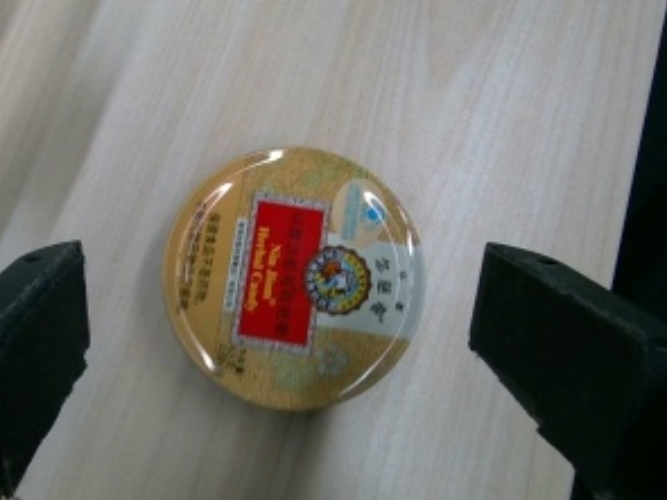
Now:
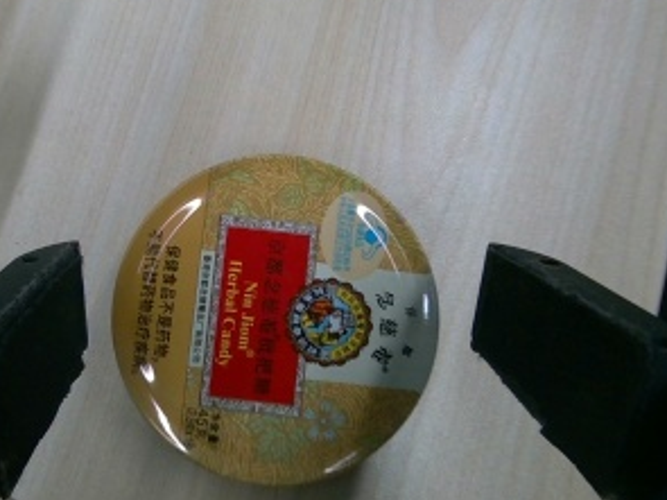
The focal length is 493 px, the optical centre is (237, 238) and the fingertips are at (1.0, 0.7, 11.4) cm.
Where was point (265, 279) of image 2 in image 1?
[287, 243]
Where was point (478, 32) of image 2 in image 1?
[462, 67]
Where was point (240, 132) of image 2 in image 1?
[268, 134]
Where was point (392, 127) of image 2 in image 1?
[391, 138]
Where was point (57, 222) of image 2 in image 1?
[113, 200]
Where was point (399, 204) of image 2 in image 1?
[395, 192]
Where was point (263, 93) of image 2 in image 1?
[287, 105]
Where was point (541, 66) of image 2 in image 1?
[513, 97]
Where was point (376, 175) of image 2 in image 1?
[377, 175]
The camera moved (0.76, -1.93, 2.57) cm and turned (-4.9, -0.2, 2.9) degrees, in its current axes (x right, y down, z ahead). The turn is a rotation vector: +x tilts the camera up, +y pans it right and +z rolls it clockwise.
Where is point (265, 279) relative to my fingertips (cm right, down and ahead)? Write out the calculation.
In image 1: (287, 243)
Lens distortion: small
With the camera's turn undone = (287, 243) rotated by (4.9, 0.2, -2.9) degrees = (288, 198)
Shift in y = 198 - 279 = -81 px
Pixels from centre = 198 - 238 = -40 px
Depth = (focal length · move down - pixels from centre · move ahead) / shift = (493 · (-1.93) - (-40) · 2.57) / (-81) = (-951.49 - (-102.8)) / (-81) = -848.69 / (-81) = 10.5 cm
Right of the camera = (x - centre x) · depth / focal length = (265 - 237) · 10.5 / 493 = 0.6 cm
Down from the camera = (y - centre y) · depth / focal length = (279 - 238) · 10.5 / 493 = 0.9 cm
Offset = (right, down, depth) - fingertips = (0.6, 0.9, 10.5) - (1.0, 0.7, 11.4) = (-0.4, 0.2, -0.9) cm
Would closing now pinch that exact spot? yes
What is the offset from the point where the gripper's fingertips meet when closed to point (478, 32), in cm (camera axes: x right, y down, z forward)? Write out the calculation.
In image 1: (462, 67)
Lens distortion: small
With the camera's turn undone = (462, 67) rotated by (4.9, 0.2, -2.9) degrees = (462, 6)
Shift in y = 6 - 32 = -26 px
Pixels from centre = 6 - 238 = -232 px
Depth = (focal length · move down - pixels from centre · move ahead) / shift = (493 · (-1.93) - (-232) · 2.57) / (-26) = (-951.49 - (-596.24)) / (-26) = -355.25 / (-26) = 13.7 cm
Right of the camera = (x - centre x) · depth / focal length = (478 - 237) · 13.7 / 493 = 6.7 cm
Down from the camera = (y - centre y) · depth / focal length = (32 - 238) · 13.7 / 493 = -5.7 cm
Offset = (right, down, depth) - fingertips = (6.7, -5.7, 13.7) - (1.0, 0.7, 11.4) = (5.7, -6.4, 2.3) cm
Would closing now pinch that exact spot? no
